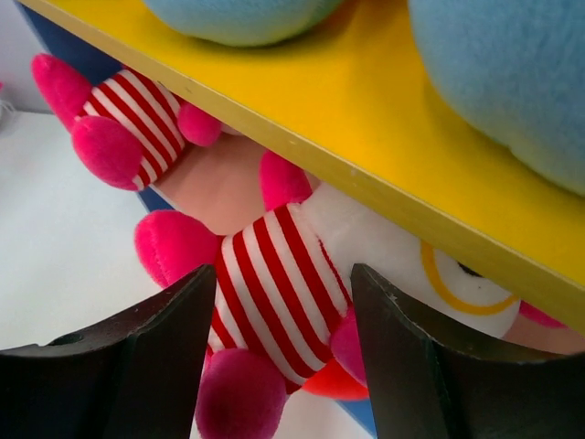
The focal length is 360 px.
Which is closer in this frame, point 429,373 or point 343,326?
point 429,373

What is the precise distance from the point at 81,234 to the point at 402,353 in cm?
46.9

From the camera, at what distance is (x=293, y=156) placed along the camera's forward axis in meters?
0.103

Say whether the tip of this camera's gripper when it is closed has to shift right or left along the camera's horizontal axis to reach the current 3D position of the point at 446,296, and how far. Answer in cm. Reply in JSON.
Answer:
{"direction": "right", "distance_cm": 5.8}

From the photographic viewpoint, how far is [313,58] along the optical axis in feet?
0.391

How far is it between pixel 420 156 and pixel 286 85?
50 mm

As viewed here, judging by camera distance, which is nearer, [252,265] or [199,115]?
[252,265]

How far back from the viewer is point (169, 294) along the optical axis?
0.347 ft

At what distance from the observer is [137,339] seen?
74mm

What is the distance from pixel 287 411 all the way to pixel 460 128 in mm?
287

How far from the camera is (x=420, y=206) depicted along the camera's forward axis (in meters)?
0.078

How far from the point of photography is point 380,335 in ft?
0.350

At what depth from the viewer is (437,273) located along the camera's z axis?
0.413 ft

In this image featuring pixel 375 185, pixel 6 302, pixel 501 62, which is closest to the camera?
pixel 501 62

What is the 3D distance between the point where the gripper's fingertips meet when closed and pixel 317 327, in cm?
2.7

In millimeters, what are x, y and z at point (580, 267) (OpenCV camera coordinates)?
(52, 8, 64)

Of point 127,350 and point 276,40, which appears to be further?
point 276,40

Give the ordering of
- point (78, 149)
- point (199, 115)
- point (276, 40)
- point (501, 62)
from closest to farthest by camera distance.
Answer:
point (501, 62)
point (276, 40)
point (78, 149)
point (199, 115)

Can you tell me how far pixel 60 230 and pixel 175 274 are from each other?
1.290 feet

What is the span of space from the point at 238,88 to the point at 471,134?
7.0 cm

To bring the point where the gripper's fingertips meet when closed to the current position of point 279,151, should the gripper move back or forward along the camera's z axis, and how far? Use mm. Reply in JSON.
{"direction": "back", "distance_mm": 42}

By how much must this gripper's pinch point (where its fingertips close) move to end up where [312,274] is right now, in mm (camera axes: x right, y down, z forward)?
(12, 1, -5)

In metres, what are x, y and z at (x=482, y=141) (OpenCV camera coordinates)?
(0.045, -0.019, 0.085)

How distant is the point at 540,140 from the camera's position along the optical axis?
2.54 inches

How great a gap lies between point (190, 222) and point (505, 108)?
0.446ft

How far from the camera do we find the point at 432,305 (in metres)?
0.127

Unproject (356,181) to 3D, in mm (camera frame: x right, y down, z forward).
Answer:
(16, -10, 89)
